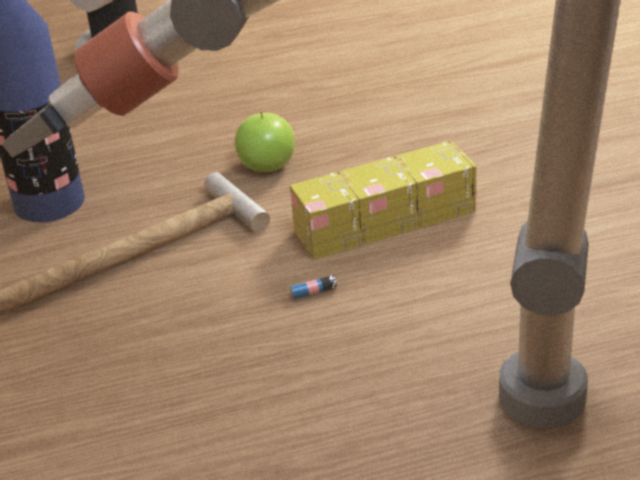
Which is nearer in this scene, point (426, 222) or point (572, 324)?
point (572, 324)

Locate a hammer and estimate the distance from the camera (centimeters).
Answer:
(140, 242), 138.6 centimeters

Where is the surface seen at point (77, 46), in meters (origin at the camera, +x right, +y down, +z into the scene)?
(-0.356, -0.284, 1.774)

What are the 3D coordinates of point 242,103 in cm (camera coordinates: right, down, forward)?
(-10.7, -18.9, 167.4)

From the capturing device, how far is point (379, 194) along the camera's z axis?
4.450 ft

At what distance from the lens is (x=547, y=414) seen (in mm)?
1120

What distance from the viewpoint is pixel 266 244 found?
1402 mm

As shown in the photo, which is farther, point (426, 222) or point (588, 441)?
point (426, 222)

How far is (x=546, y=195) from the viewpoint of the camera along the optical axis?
1.00 m

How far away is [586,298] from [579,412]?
184 millimetres

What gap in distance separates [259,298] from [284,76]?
505 mm

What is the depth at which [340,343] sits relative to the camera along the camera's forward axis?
4.110 feet

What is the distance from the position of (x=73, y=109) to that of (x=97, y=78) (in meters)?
0.04

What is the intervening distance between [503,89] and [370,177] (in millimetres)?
363

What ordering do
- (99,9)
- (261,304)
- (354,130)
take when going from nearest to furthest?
(261,304), (354,130), (99,9)

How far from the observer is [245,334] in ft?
4.18

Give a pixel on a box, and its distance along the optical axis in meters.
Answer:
(383, 199), 1.363 meters

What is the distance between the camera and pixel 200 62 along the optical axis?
1781mm

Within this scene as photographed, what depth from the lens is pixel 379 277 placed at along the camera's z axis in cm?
133.8
